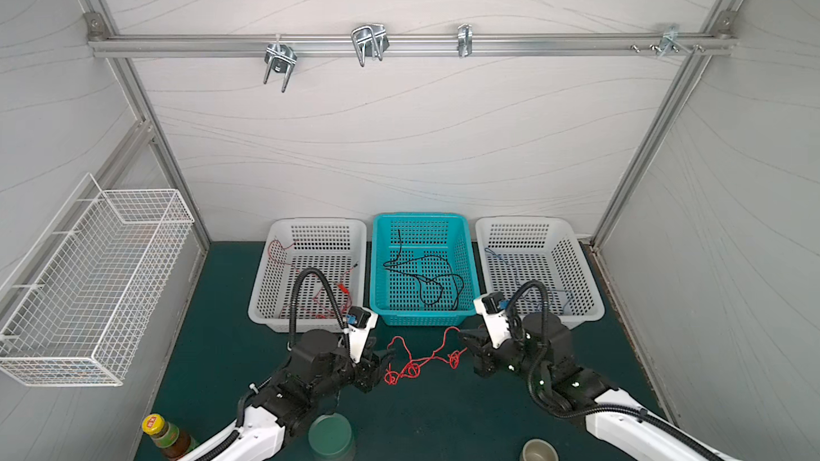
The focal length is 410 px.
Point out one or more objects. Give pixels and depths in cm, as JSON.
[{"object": "black cable", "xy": [458, 284], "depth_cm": 110.7}, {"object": "teal plastic basket", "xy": [422, 270], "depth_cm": 117.5}, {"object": "green cylindrical container", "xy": [330, 429], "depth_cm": 76.9}]
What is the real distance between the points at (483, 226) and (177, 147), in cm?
82.6
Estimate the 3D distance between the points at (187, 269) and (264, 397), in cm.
75.4
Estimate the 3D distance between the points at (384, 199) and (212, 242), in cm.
54.8
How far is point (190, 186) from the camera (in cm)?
111.7
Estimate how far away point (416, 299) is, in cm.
110.8
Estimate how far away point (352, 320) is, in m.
0.693
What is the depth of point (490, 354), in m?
0.718
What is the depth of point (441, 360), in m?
0.840
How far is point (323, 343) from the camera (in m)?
0.633
